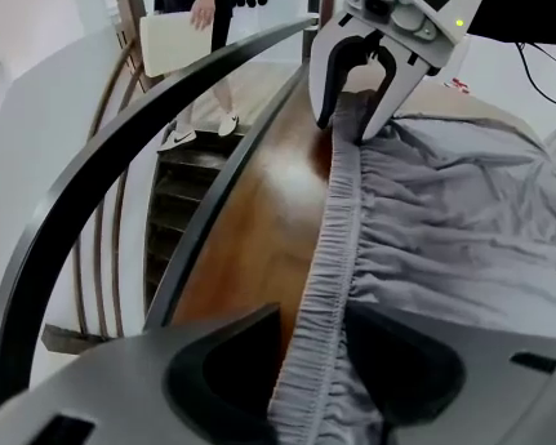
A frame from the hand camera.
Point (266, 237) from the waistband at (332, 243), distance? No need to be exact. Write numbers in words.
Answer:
Five centimetres.
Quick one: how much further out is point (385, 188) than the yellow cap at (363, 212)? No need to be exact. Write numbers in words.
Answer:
Not in frame.
